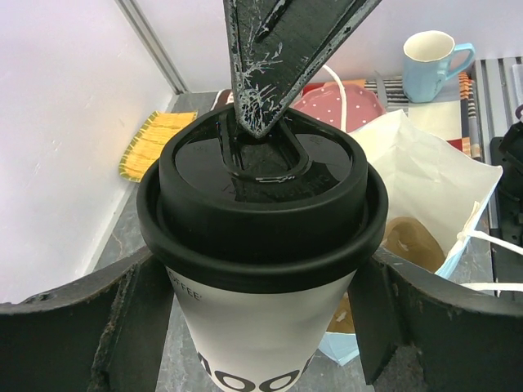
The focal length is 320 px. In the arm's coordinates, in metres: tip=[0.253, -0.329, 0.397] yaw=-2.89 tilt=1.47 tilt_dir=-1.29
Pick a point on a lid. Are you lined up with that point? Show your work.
Lid: pixel (237, 207)
Going straight down, the gripper lands at: (262, 237)
Gap right in the image: about 0.015 m (as if seen from straight overhead; perspective puts the point's pixel left of the landing spot)
Gap up in the image: about -0.026 m (as if seen from straight overhead; perspective puts the point's pixel above the landing spot)
Image right, in the arm's axes = (cos(yaw), sin(yaw)) = (cos(-2.89), sin(-2.89)) = (-0.969, -0.249)
Image up, in the arm's axes = (-sin(yaw), cos(yaw)) = (0.249, -0.969)
Move = gap right * image right + gap up * image up = 0.015 * (-0.969, -0.249) + (-0.026) * (0.249, -0.969) = (-0.021, 0.021) m
Target = tip + move = (0.253, -0.329) + (-0.021, 0.021) = (0.232, -0.308) m
Distance to move = sqrt((-0.021)^2 + 0.021^2) = 0.030 m
Lined up (within 0.02 m)? 0.030 >= 0.02, so no
